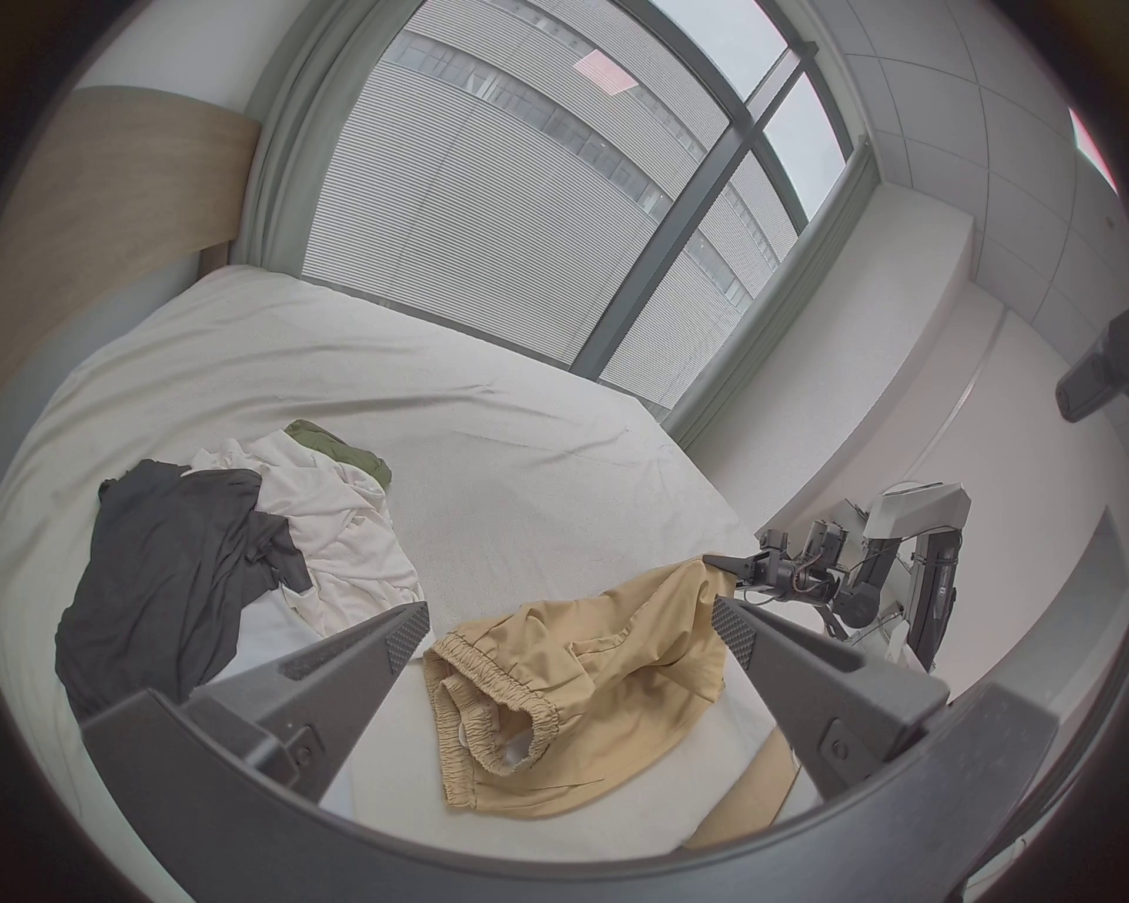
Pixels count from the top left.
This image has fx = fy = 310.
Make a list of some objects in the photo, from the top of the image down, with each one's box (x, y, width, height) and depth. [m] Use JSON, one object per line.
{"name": "grey curtain", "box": [662, 141, 218, 309], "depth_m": 1.470}
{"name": "olive green garment", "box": [285, 420, 107, 69], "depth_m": 0.375}
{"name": "olive green garment", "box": [423, 558, 311, 260], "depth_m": 0.210}

